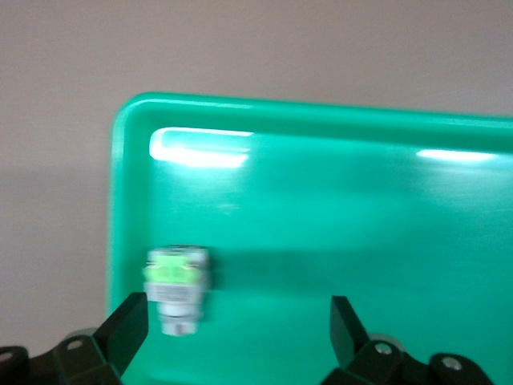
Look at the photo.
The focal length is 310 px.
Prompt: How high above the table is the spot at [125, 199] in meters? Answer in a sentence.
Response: Its height is 0.022 meters.

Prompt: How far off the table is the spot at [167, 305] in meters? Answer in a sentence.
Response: Its height is 0.027 meters.

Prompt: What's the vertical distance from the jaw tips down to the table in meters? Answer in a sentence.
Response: The drop is 0.082 meters.

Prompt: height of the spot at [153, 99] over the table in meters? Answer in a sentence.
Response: It's 0.023 meters up.

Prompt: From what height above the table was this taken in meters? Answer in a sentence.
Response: The camera is at 0.236 meters.

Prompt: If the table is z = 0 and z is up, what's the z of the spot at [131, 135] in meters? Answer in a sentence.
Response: It's 0.020 meters up.

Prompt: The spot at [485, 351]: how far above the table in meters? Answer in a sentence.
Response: Its height is 0.000 meters.

